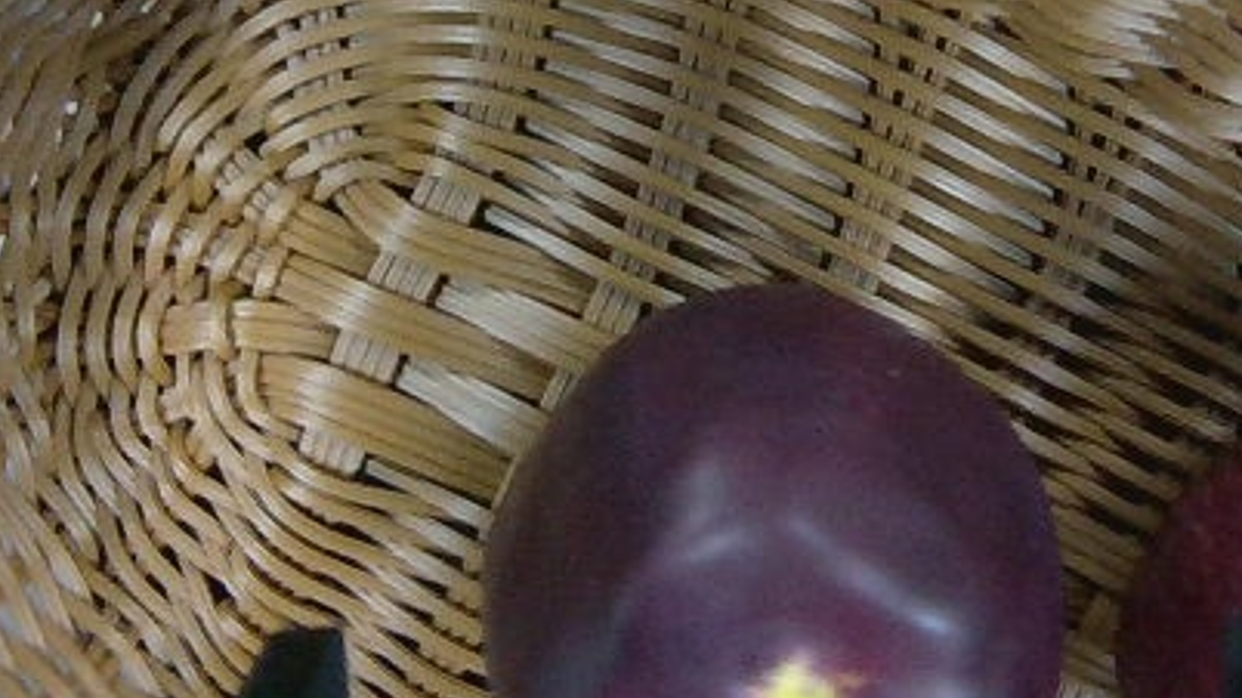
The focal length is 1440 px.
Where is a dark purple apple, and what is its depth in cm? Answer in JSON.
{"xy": [777, 569], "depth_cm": 16.1}
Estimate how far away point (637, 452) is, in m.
0.175
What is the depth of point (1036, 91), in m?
0.232
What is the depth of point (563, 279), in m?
0.237
